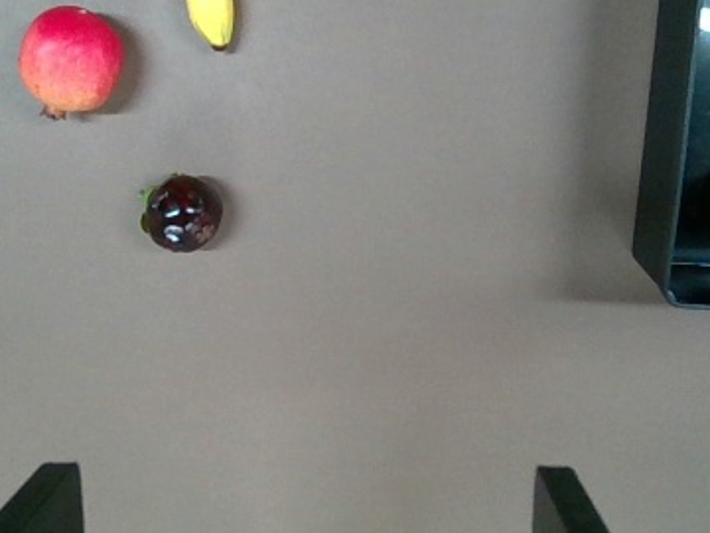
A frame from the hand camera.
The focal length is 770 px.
- From the camera, how far is the pinkish-red round fruit at (x=70, y=50)? Roughly is fine.
- about 55 cm
- How wide is the pinkish-red round fruit at (x=70, y=50) from the gripper's point of view? Roughly is fine.
- about 8 cm
